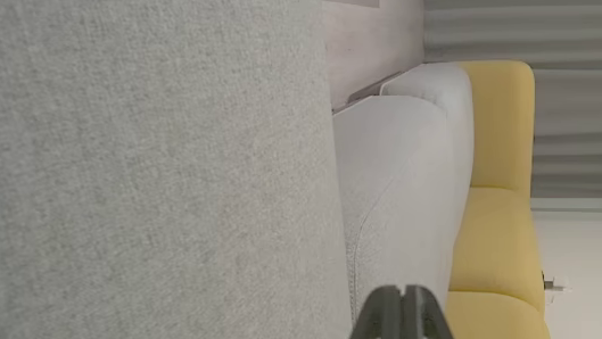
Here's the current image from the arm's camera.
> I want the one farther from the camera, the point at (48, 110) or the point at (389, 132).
point at (389, 132)
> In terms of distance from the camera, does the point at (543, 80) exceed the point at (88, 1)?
Yes
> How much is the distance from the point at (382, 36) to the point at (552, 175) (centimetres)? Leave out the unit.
180
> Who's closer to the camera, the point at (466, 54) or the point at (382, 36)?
point at (382, 36)
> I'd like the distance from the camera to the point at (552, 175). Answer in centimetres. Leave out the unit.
348
